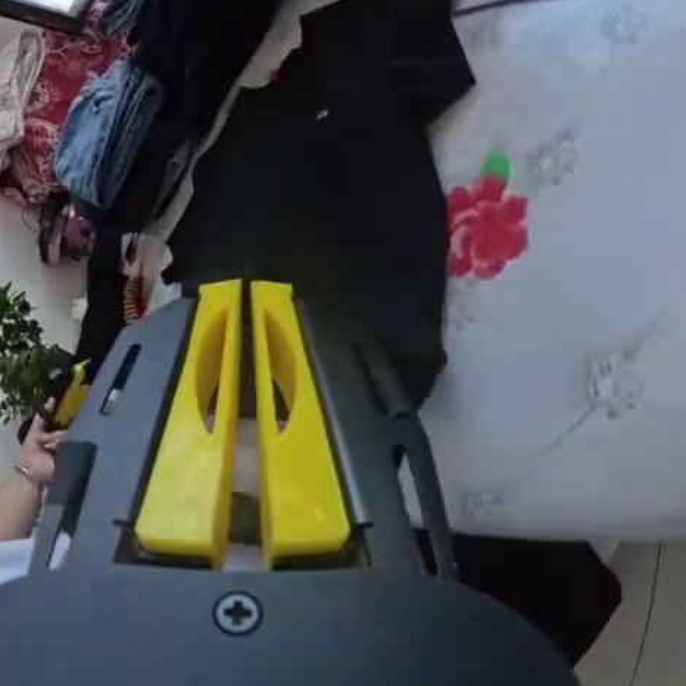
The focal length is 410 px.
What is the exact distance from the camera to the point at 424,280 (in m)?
0.323

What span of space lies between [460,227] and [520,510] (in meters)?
0.205

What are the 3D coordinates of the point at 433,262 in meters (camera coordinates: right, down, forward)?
(0.072, -0.061, 0.322)

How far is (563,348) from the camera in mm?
247

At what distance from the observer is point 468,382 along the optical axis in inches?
11.59

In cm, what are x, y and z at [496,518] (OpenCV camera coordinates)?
(10.7, 11.6, 26.2)

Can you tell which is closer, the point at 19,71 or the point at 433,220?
the point at 433,220

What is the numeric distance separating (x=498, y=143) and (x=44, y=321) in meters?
1.715

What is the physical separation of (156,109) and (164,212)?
293 mm

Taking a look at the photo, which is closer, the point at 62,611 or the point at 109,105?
the point at 62,611

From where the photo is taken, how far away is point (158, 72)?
67.9 cm

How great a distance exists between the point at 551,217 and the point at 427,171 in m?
0.117

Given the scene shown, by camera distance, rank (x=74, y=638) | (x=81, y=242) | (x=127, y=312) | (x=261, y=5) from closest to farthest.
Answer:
(x=74, y=638)
(x=261, y=5)
(x=127, y=312)
(x=81, y=242)

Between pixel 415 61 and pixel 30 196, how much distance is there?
1.654 metres

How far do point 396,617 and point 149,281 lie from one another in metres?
1.026

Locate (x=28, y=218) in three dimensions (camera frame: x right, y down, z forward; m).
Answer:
(-1.302, -0.512, 1.329)

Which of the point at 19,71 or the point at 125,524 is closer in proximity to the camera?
the point at 125,524

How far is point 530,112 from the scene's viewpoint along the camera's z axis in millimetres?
274

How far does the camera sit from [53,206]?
1.247m

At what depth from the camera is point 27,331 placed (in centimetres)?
102.5

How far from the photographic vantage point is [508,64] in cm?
28.7

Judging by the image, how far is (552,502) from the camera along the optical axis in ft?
0.775

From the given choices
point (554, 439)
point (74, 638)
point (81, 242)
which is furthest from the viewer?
point (81, 242)
